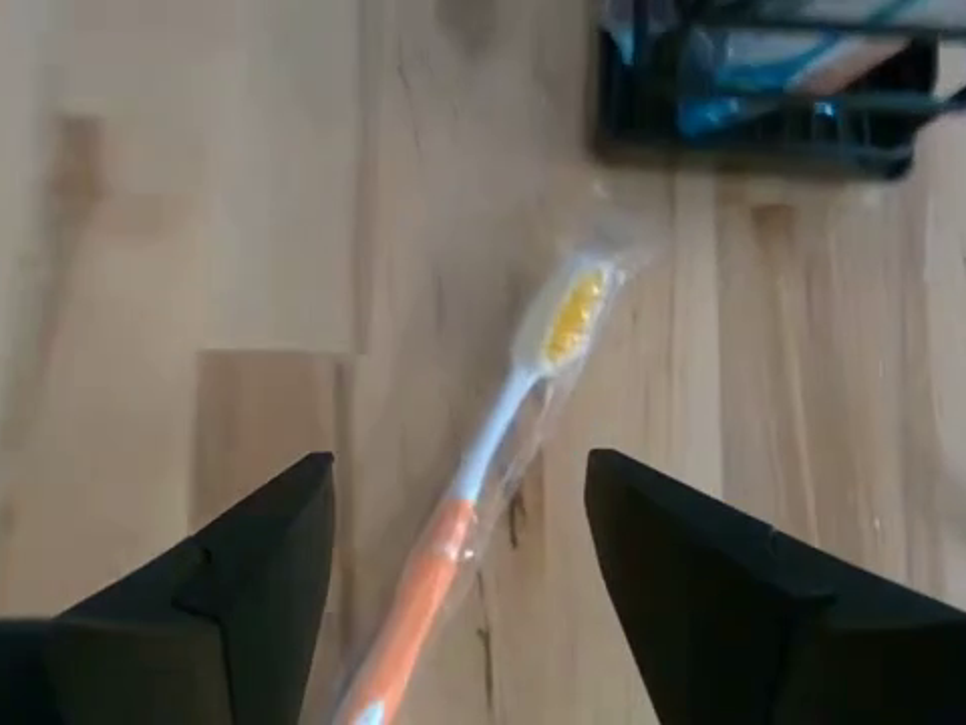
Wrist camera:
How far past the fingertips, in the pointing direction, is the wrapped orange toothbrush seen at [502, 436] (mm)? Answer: 48 mm
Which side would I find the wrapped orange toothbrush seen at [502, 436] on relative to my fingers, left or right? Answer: right
